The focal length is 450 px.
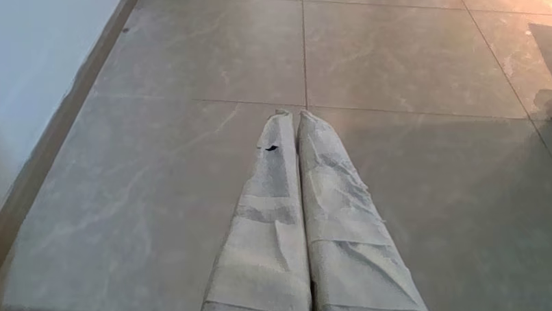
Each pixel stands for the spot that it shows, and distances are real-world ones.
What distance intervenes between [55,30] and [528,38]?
4.840 ft

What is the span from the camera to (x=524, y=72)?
1401mm

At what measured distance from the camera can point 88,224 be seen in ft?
2.94

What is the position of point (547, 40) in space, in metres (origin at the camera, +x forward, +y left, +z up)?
(1.544, -0.916, 0.388)

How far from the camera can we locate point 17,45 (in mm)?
856

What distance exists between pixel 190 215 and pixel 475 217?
613 millimetres

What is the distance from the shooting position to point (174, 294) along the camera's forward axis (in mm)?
807

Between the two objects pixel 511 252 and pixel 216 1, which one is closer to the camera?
pixel 511 252

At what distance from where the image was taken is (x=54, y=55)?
101.3 cm

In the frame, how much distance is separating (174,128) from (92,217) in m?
0.31

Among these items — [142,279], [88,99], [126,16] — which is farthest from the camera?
[126,16]

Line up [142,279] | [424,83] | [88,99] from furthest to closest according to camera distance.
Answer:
1. [424,83]
2. [88,99]
3. [142,279]

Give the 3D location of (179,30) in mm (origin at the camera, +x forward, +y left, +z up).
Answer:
(1440, 321, 409)

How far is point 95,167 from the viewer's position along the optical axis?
1.00 m

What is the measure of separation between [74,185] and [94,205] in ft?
0.26

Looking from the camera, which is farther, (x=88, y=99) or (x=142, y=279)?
(x=88, y=99)

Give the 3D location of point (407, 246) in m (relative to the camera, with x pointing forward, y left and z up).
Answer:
(0.919, -0.265, -0.183)

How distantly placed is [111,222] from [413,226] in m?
0.63

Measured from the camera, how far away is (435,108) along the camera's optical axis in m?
1.24

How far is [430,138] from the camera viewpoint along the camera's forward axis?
3.804 feet

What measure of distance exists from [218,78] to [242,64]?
0.330ft

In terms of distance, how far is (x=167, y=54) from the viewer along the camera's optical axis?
1.34 meters

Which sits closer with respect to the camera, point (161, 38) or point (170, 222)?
point (170, 222)
